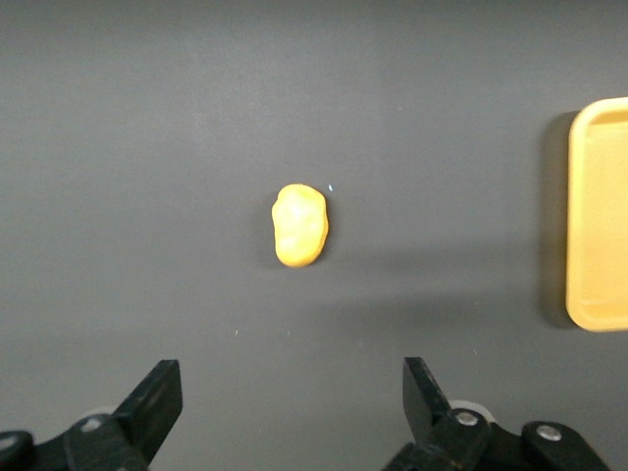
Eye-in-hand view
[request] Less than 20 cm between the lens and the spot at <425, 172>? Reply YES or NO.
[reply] NO.
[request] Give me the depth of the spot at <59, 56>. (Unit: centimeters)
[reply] 43.0 cm.
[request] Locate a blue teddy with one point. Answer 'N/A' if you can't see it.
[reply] N/A
